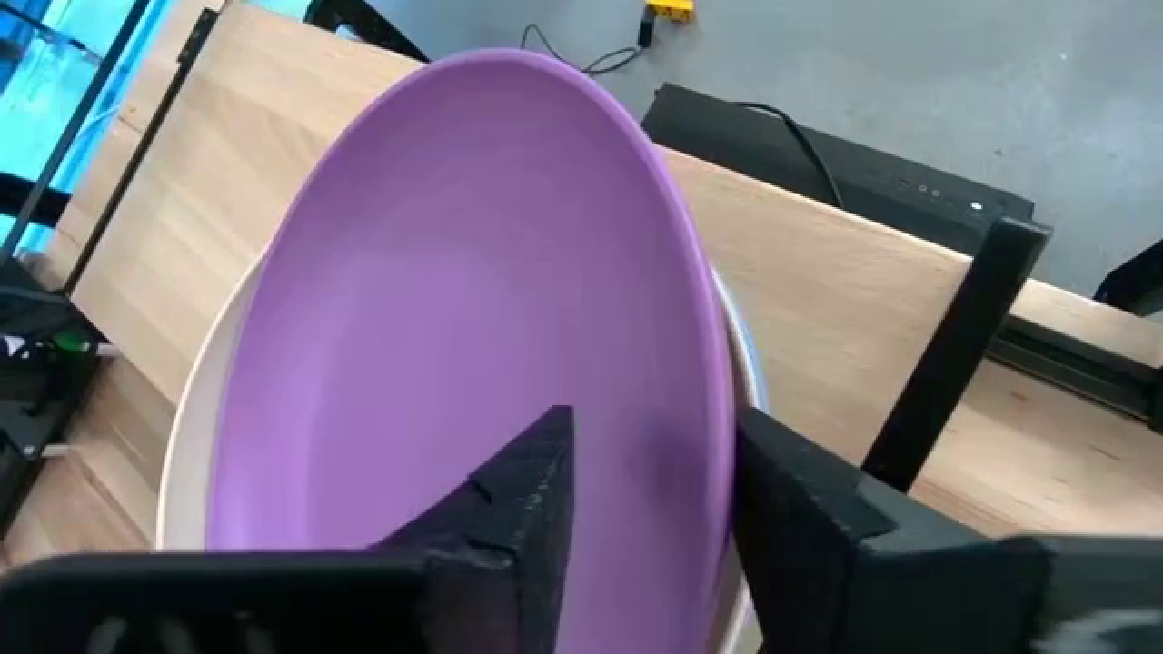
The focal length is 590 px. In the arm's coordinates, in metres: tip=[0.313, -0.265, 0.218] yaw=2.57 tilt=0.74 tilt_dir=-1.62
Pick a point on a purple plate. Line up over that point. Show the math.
Purple plate: at (475, 309)
Spot straight below the gripper: (735, 451)
Error right in the image ≈ -0.066 m
Error up in the image ≈ 0.042 m
Image right, in the arm's axes = (cos(yaw), sin(yaw)) = (cos(2.57), sin(2.57)) = (-0.841, 0.541)
Image up, in the arm's axes = (-sin(yaw), cos(yaw)) = (-0.541, -0.841)
Move = error right * image right + error up * image up = -0.066 * (-0.841, 0.541) + 0.042 * (-0.541, -0.841) = (0.033, -0.071) m
Target = tip + move = (0.313, -0.265) + (0.033, -0.071) = (0.346, -0.336) m
Length of the move = sqrt(0.033^2 + (-0.071)^2) = 0.078 m
Lined up already (within 0.02 m)? 0.078 >= 0.02, so no
